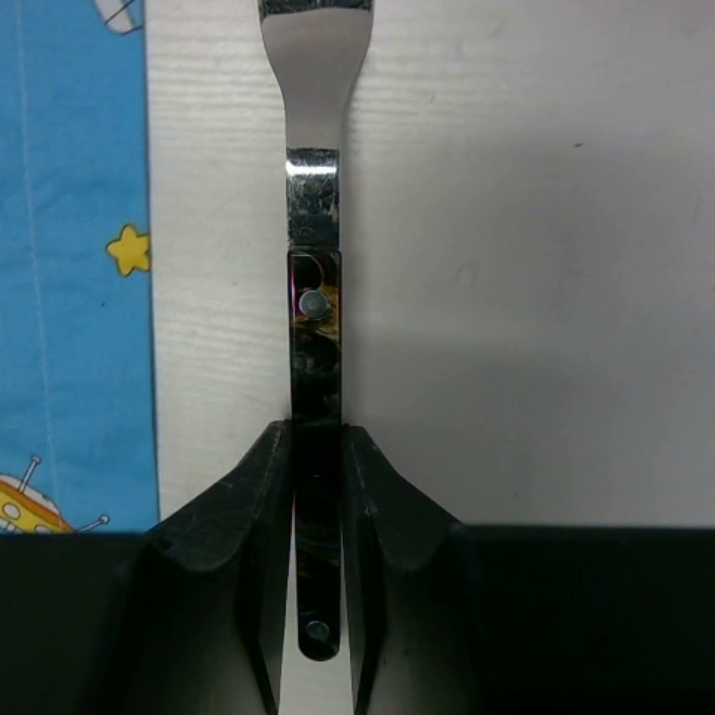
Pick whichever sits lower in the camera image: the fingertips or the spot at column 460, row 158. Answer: the fingertips
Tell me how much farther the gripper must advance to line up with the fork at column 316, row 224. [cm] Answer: 2.4 centimeters
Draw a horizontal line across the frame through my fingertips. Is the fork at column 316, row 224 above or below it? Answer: above
